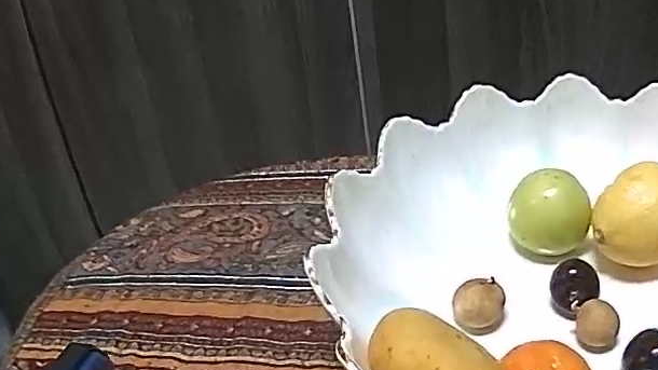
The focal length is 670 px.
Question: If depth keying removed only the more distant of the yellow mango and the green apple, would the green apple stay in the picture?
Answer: no

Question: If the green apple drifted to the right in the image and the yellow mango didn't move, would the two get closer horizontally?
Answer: no

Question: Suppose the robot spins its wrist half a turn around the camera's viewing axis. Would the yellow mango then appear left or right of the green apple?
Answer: right

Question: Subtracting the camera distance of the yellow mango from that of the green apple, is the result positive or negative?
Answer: positive

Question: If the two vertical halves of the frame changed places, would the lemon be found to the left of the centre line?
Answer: yes

